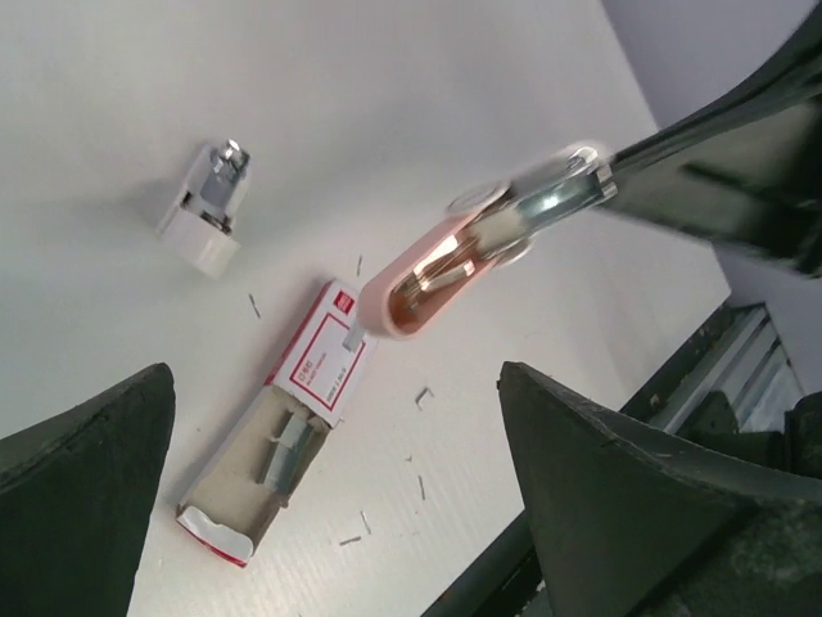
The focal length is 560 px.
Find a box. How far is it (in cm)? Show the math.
Location: (243, 487)
Edge pixels: (253, 400), (321, 445)
Size in the image = sqrt((321 - 253)^2 + (445 - 400)^2) = 82 px
Actual size: about 3.9 cm
Depth = focal length * actual size / size in the image = 560 * 3.9 / 82 = 26.6 cm
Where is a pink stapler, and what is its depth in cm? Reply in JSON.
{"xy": [505, 211], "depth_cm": 19.7}
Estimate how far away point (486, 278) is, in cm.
37.5
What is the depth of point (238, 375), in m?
0.256
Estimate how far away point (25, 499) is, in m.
0.079
